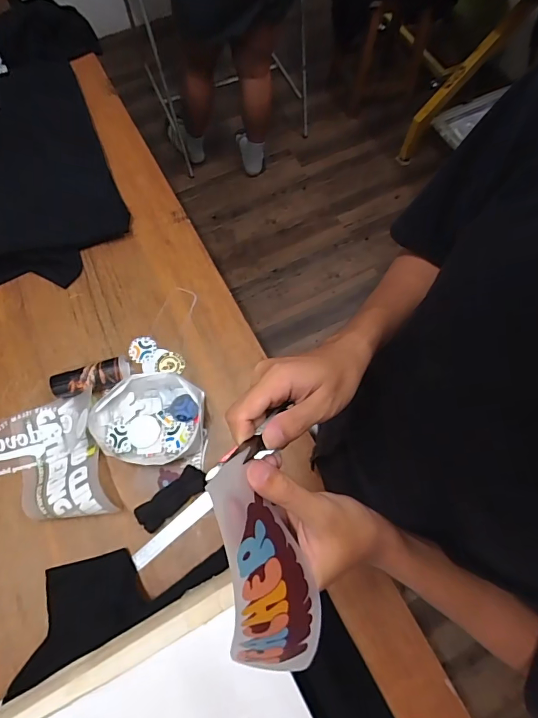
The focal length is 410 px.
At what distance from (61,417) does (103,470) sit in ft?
0.441

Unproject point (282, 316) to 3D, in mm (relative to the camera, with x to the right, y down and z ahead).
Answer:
(58, -178, 1744)

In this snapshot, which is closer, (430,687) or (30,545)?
(430,687)

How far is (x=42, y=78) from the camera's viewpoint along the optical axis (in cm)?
106.5

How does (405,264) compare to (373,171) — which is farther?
(373,171)

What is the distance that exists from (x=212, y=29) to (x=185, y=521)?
1.508 m

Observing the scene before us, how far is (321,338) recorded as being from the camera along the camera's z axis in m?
1.672

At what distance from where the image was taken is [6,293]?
86.8 centimetres

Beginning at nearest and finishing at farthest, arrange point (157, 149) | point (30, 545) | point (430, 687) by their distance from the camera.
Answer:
point (430, 687)
point (30, 545)
point (157, 149)

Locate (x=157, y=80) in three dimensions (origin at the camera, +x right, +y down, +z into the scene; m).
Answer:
(-0.528, -1.324, 1.974)

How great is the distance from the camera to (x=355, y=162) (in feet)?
6.752

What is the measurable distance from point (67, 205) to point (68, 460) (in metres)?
0.555

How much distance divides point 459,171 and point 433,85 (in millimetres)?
2397

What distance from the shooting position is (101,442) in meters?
0.754

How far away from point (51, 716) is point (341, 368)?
0.549 m

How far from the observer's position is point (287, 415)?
0.931 ft

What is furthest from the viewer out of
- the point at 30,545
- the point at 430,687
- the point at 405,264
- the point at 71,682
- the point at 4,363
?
the point at 4,363

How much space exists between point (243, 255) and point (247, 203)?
0.908ft

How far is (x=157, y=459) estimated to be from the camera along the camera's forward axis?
0.732 meters

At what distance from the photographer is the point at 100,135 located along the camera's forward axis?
105.0 centimetres

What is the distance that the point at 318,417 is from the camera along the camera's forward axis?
0.294 m

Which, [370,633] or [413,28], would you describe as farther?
[413,28]

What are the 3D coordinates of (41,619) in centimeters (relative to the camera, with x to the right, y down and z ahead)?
(-36.8, 42.0, 66.9)
